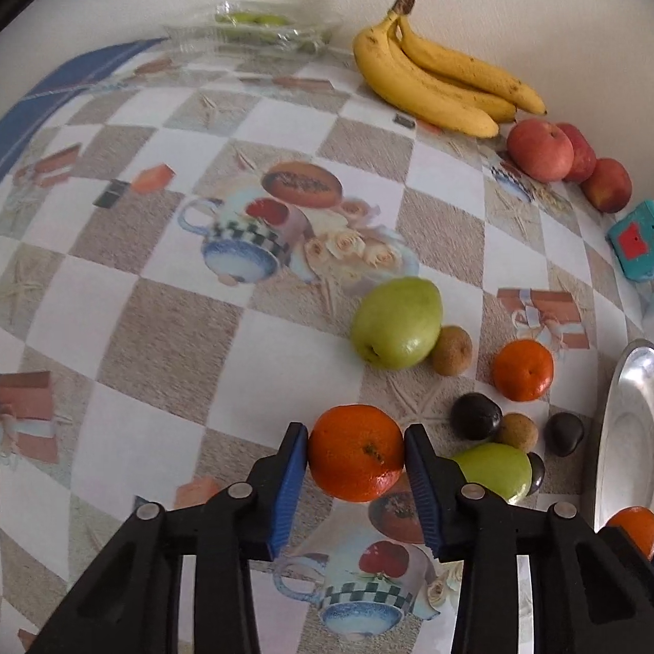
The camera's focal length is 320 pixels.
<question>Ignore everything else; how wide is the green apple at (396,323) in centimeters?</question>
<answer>4.1</answer>
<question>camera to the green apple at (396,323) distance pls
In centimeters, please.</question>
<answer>13.2</answer>
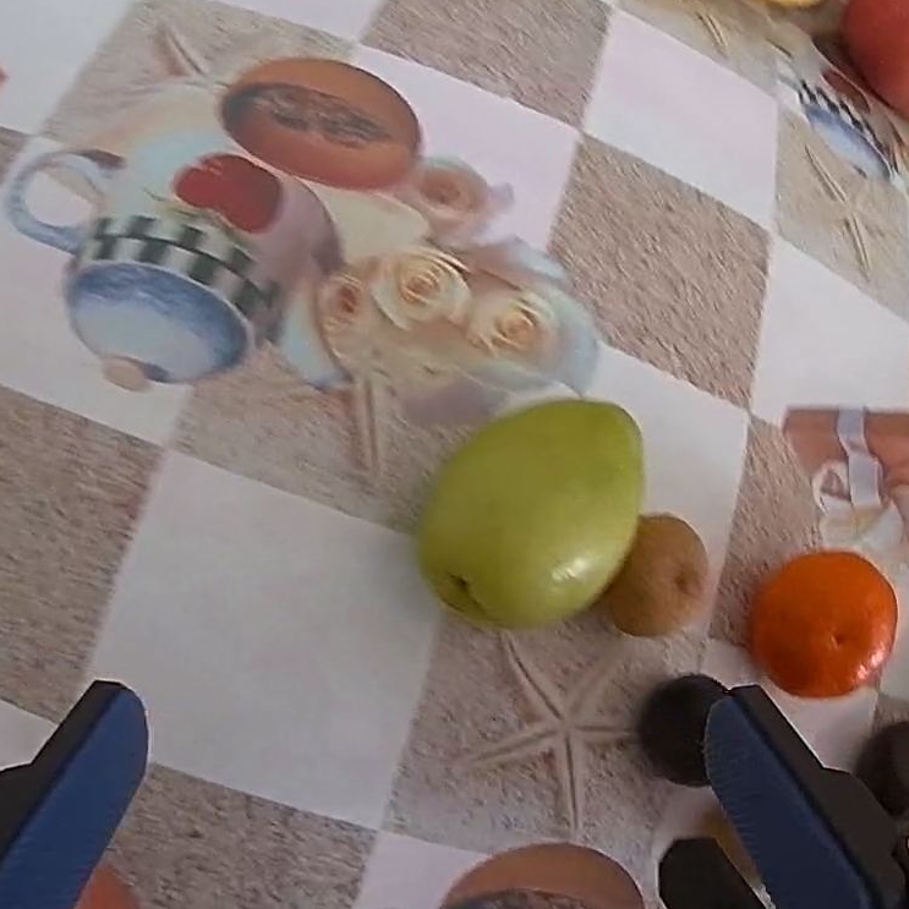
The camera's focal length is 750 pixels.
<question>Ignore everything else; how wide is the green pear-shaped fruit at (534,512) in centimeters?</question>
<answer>4.1</answer>
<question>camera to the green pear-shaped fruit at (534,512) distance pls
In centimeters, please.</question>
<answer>13.0</answer>
